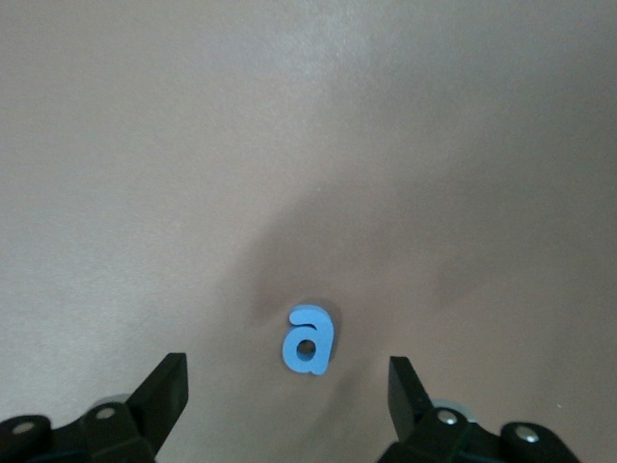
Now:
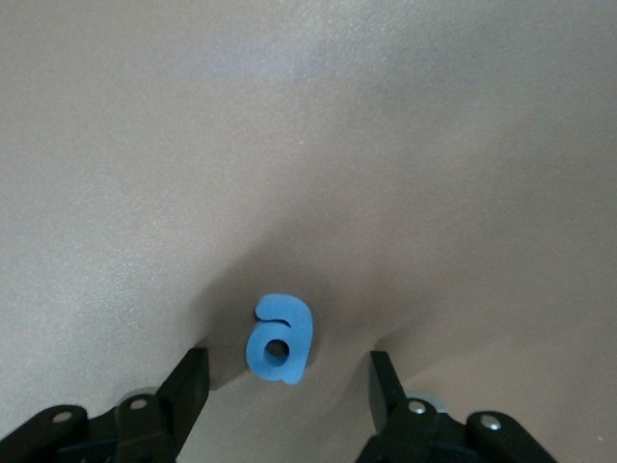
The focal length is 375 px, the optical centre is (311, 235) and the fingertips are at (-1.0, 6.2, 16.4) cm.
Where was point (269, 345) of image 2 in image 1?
[300, 344]
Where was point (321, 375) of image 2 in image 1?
[342, 367]
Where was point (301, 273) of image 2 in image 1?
[321, 284]
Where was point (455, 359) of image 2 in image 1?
[450, 352]
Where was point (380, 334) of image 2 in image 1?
[389, 332]
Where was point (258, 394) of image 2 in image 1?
[292, 384]
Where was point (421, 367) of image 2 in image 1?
[424, 359]
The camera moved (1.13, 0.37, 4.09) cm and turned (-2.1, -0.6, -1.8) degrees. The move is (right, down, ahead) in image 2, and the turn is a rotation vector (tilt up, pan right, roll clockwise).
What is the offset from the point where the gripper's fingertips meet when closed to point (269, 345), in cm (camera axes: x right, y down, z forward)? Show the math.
Same point in image 1: (300, 344)
Lens distortion: small
With the camera's turn undone = (300, 344) rotated by (2.1, 0.6, 1.8) degrees = (301, 329)
Disparity in x = 301 - 269 = 32 px
Pixels from centre = 301 - 311 = -10 px
Depth = (focal length * move right - pixels from centre * move ahead) / disparity = (375 * 1.13 - (-10) * 4.09) / 32 = (423.75 - (-40.9)) / 32 = 464.65 / 32 = 14.5 cm
Right of the camera = (x - centre x) * depth / focal length = (269 - 311) * 14.5 / 375 = -1.6 cm
Down from the camera = (y - centre y) * depth / focal length = (345 - 235) * 14.5 / 375 = 4.3 cm
Offset = (right, down, depth) - fingertips = (-1.6, 4.3, 14.5) - (-1.0, 6.2, 16.4) = (-0.6, -1.9, -1.9) cm
Between the fingers? no
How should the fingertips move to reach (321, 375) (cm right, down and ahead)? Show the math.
Same point in image 1: (342, 367)
Lens distortion: small
With the camera's turn undone = (342, 367) rotated by (2.1, 0.6, 1.8) degrees = (342, 353)
Disparity in y = 353 - 375 = -22 px
Pixels from centre = 353 - 235 = 118 px
Depth = (focal length * move down - pixels from centre * move ahead) / disparity = (375 * 0.37 - 118 * 4.09) / (-22) = (138.75 - 482.62) / (-22) = -343.87 / (-22) = 15.6 cm
Right of the camera = (x - centre x) * depth / focal length = (321 - 311) * 15.6 / 375 = 0.4 cm
Down from the camera = (y - centre y) * depth / focal length = (375 - 235) * 15.6 / 375 = 5.8 cm
Offset = (right, down, depth) - fingertips = (0.4, 5.8, 15.6) - (-1.0, 6.2, 16.4) = (1.4, -0.4, -0.8) cm
Between the fingers? yes
